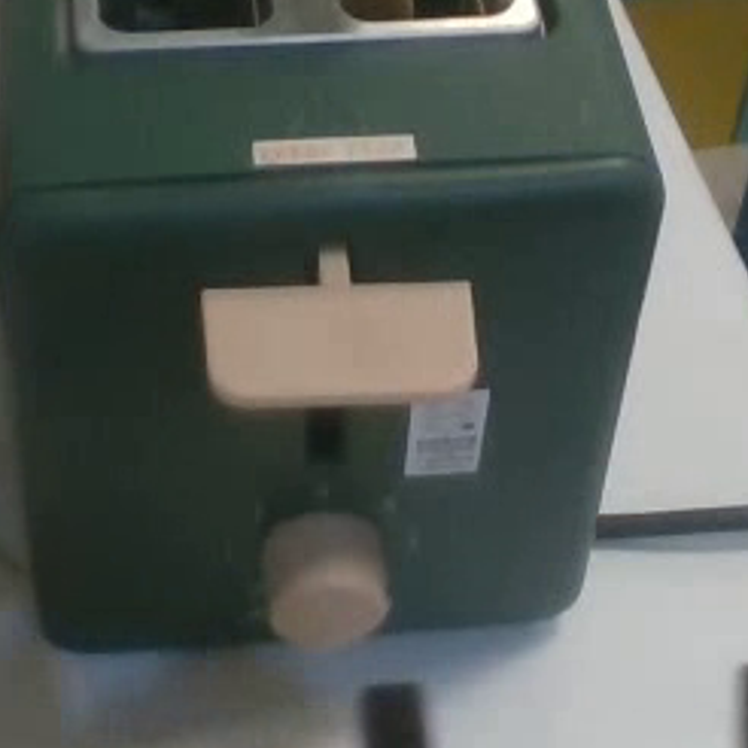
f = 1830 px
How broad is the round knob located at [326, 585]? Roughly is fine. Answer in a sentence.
The width of the round knob located at [326, 585] is 26 mm.
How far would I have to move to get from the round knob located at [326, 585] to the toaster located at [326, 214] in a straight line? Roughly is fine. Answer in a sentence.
The distance separating the round knob located at [326, 585] and the toaster located at [326, 214] is roughly 96 mm.
